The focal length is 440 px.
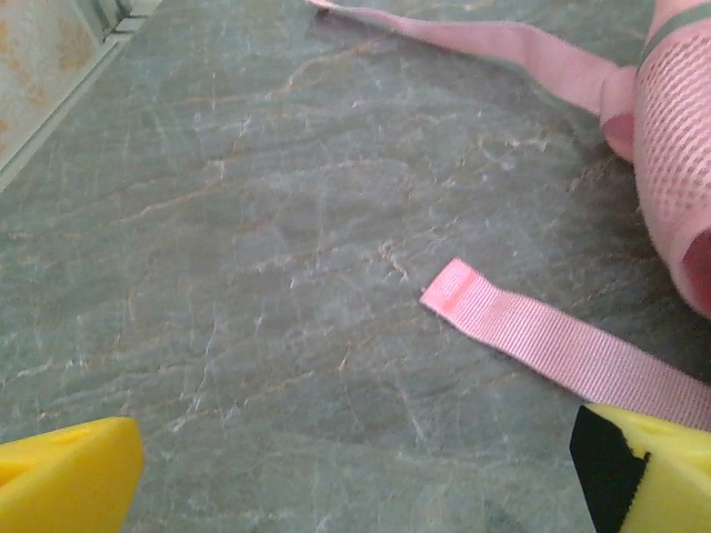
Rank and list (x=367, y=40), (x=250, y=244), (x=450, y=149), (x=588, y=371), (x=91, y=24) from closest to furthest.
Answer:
(x=588, y=371) < (x=250, y=244) < (x=450, y=149) < (x=367, y=40) < (x=91, y=24)

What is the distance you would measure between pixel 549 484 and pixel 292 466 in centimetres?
8.3

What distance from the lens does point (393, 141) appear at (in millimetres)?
244

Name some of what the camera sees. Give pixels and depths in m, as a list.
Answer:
- flat pink webbing strap (557, 339): 0.164 m

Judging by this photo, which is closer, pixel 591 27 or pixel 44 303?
pixel 44 303

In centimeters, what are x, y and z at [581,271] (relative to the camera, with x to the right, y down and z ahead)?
(9.7, 0.2, 18.2)

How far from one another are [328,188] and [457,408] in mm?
126

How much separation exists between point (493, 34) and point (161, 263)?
23.7 cm

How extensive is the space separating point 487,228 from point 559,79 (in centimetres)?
11.6

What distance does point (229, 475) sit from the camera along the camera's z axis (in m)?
0.147

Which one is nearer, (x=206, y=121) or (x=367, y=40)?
(x=206, y=121)

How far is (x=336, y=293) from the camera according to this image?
0.613 feet

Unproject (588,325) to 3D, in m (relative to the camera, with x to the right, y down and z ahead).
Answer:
(0.091, 0.022, 0.165)

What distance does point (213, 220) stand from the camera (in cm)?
22.0

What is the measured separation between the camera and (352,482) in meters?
0.142

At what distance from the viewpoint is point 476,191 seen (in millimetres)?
215

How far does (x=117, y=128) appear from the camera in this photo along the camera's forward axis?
0.278 m

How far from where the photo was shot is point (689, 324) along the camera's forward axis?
16.4 cm
